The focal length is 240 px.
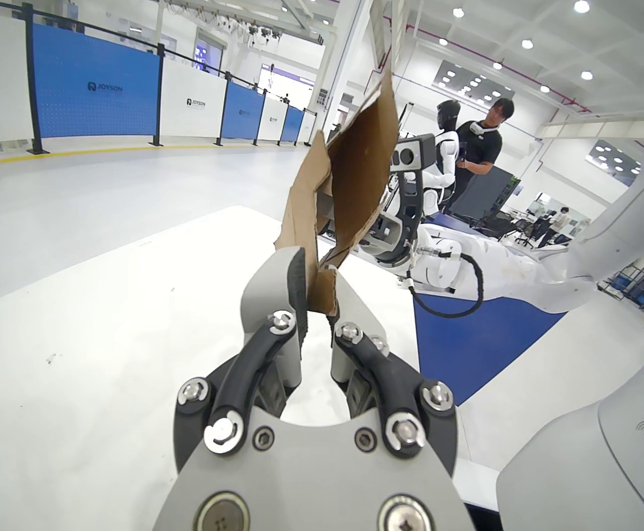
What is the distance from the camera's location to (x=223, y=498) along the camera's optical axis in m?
0.055

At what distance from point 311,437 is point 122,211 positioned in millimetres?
2219

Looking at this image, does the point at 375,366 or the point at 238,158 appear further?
the point at 238,158

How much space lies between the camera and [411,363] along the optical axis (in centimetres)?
44.4

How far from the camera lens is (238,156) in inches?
159.63

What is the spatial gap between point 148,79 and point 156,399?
146.16 inches

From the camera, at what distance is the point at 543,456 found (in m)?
0.270

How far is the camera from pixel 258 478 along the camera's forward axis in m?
0.056

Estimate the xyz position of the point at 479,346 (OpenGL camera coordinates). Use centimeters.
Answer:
(72.0, -32.3, -101.7)

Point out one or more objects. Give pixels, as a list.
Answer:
- carton (353, 171)

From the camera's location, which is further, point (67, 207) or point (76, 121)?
point (76, 121)

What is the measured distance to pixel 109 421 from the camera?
0.228 m

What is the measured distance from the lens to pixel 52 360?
0.820 feet

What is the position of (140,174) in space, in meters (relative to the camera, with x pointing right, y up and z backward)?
(-1.698, 0.956, -2.280)

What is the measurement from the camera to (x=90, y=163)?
213.0cm

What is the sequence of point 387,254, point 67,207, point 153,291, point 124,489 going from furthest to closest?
point 67,207, point 153,291, point 387,254, point 124,489

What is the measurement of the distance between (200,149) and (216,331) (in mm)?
4160

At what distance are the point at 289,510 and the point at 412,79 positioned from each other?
28.511 ft
